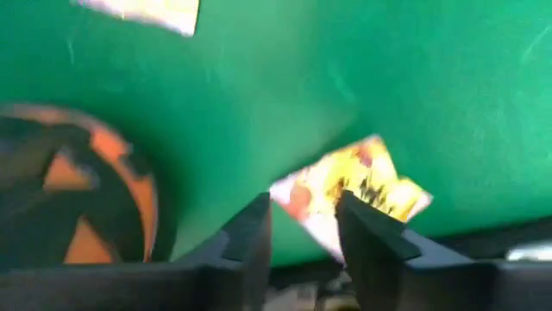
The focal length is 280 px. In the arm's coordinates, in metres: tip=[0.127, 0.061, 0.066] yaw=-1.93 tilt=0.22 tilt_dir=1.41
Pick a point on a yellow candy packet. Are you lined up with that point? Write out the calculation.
Yellow candy packet: at (355, 169)
Going straight down, the gripper lands at: (322, 141)
Error right in the image ≈ 0.021 m
Error up in the image ≈ -0.011 m
Image right, in the arm's axes = (cos(yaw), sin(yaw)) = (cos(-1.93), sin(-1.93)) = (-0.352, -0.936)
Image up, in the arm's axes = (-sin(yaw), cos(yaw)) = (0.936, -0.352)
Move = error right · image right + error up · image up = 0.021 · (-0.352, -0.936) + (-0.011) · (0.936, -0.352) = (-0.018, -0.016) m
New position = tip + move = (0.127, 0.061) + (-0.018, -0.016) = (0.109, 0.045) m
Length of the move = √((-0.018)² + (-0.016)²) = 0.024 m
Lined up (within 0.02 m)? 0.024 ≥ 0.02, so no
